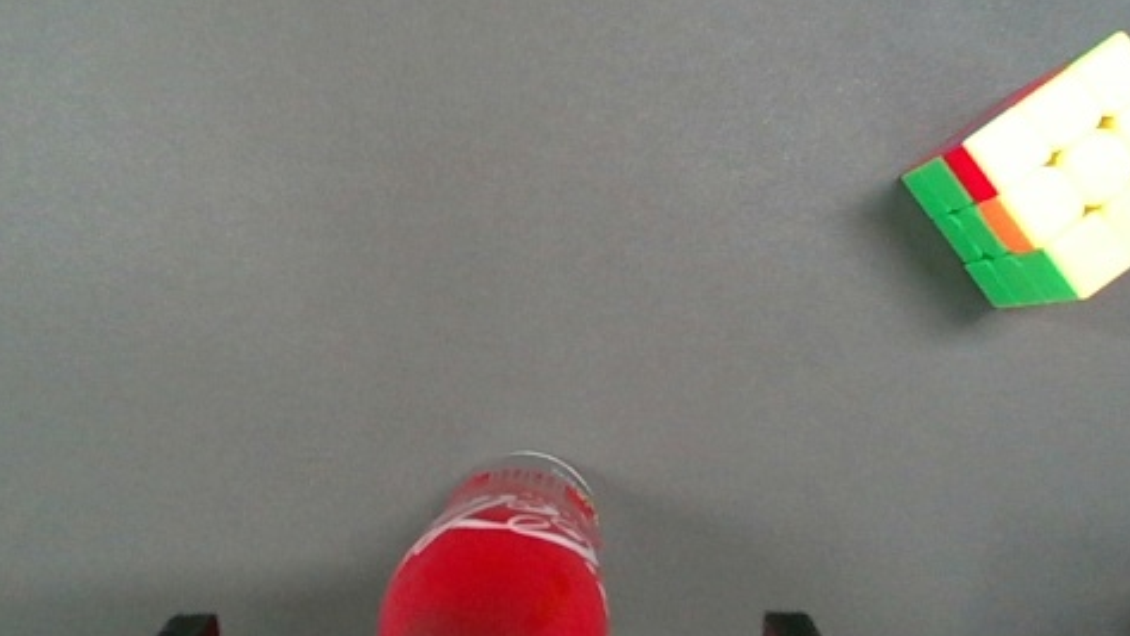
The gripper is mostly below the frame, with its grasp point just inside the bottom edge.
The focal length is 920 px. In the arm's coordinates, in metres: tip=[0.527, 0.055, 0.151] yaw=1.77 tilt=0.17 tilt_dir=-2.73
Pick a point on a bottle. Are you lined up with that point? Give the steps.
Bottle: at (494, 610)
Going straight down, the gripper lands at: (496, 592)
Offset right in the picture ≈ 0.000 m
Offset up in the picture ≈ -0.003 m
Picture right, in the arm's axes = (cos(yaw), sin(yaw)) = (cos(1.77), sin(1.77)) = (-0.198, 0.980)
Picture up, in the arm's axes = (-sin(yaw), cos(yaw)) = (-0.980, -0.198)
Move = offset right × picture right + offset up × picture up = 0.000 × (-0.198, 0.980) + (-0.003) × (-0.980, -0.198) = (0.003, 0.001) m
Target = tip + move = (0.527, 0.055) + (0.003, 0.001) = (0.530, 0.056) m
Length of the move = √(0.003² + 0.001²) = 0.003 m
Lined up (within 0.02 m)? 0.003 < 0.02, so yes
